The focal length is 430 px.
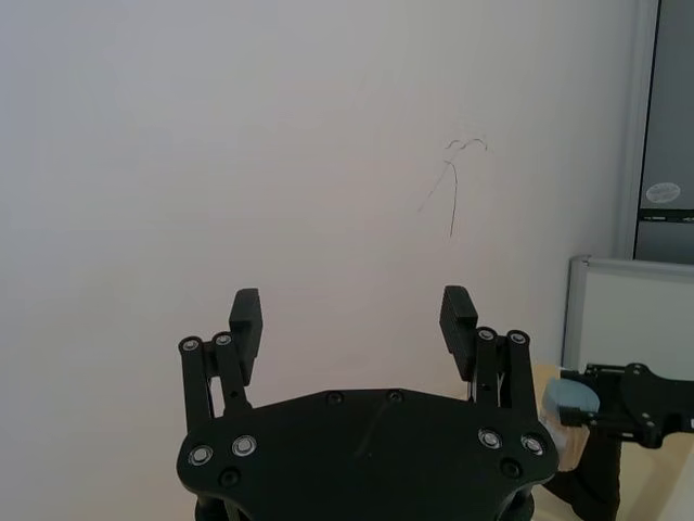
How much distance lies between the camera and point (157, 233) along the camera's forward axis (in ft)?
1.161

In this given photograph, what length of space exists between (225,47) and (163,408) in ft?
1.049

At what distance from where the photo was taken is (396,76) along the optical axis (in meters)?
0.505

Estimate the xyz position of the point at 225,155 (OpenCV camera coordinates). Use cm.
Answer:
(-10.8, -9.5, 38.1)

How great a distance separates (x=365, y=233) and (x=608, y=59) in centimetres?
73.4

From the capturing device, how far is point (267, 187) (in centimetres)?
41.6

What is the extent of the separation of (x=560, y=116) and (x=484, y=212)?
27.9cm

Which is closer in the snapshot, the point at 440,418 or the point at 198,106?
the point at 440,418

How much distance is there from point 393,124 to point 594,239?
70.7 centimetres

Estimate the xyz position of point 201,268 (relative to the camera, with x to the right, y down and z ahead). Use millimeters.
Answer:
(-130, 6, 384)

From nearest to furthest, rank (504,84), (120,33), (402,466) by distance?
(402,466), (120,33), (504,84)

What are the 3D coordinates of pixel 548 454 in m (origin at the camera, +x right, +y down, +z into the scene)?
(0.055, 0.052, 0.115)

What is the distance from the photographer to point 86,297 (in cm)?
32.5

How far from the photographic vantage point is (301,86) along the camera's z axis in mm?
422

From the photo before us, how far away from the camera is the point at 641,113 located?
0.930m

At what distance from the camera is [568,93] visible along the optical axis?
789 mm

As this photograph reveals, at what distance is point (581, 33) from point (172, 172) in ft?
2.629

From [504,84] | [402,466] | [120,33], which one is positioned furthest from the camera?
[504,84]

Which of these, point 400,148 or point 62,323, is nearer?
point 62,323

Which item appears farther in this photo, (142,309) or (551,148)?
(551,148)

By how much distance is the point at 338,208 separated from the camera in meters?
0.482

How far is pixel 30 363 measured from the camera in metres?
0.305

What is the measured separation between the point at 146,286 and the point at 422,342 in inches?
15.95
